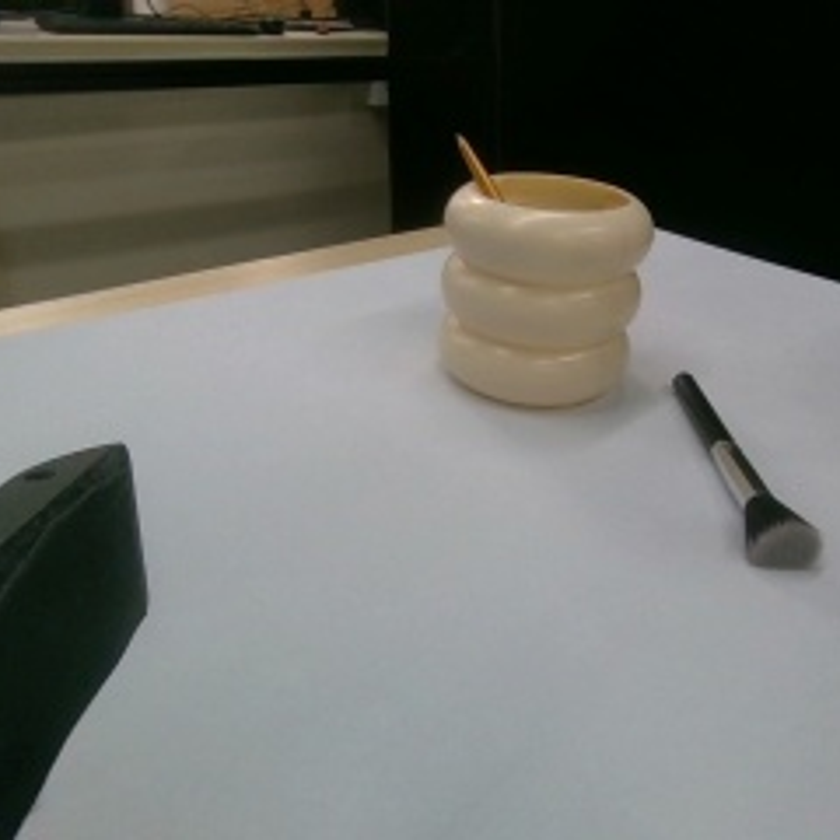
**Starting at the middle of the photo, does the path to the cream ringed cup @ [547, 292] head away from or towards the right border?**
Towards.

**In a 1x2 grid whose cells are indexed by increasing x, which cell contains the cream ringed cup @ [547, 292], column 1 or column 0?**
Column 1.

